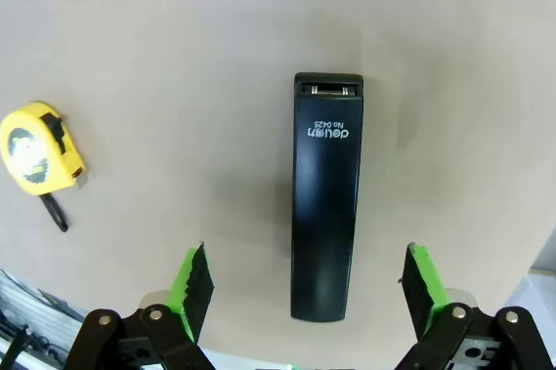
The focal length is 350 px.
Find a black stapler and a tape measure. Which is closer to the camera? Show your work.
Black stapler: at (327, 204), depth ≈ 14.6 cm
Tape measure: at (34, 150), depth ≈ 17.1 cm
Comparison: 14.6 < 17.1
Closer: black stapler
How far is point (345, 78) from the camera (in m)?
0.153
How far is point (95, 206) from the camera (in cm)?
21.1
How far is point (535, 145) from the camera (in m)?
0.177
